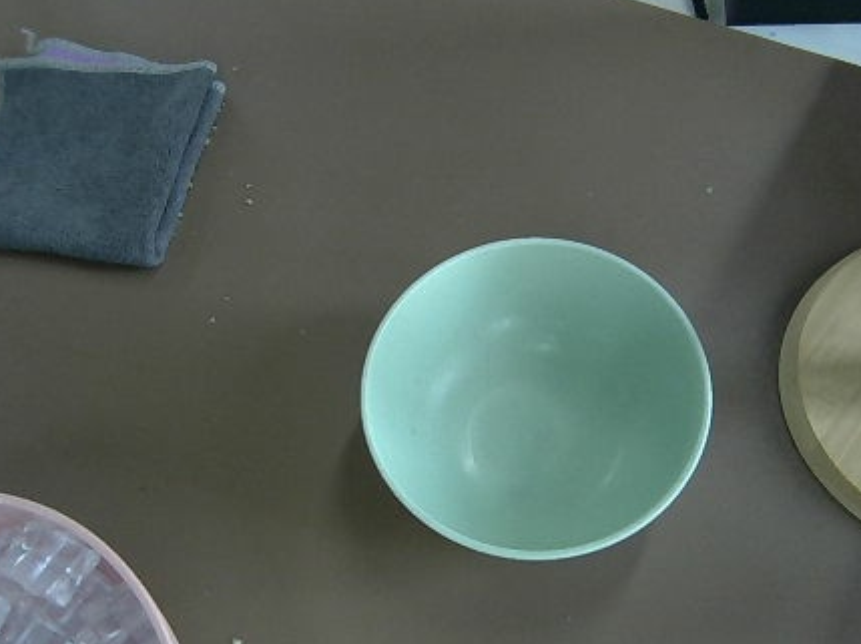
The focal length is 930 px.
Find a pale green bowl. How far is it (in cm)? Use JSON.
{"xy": [538, 376], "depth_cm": 40.8}
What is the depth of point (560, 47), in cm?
48.7
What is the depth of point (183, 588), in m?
0.408
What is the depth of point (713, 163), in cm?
45.1
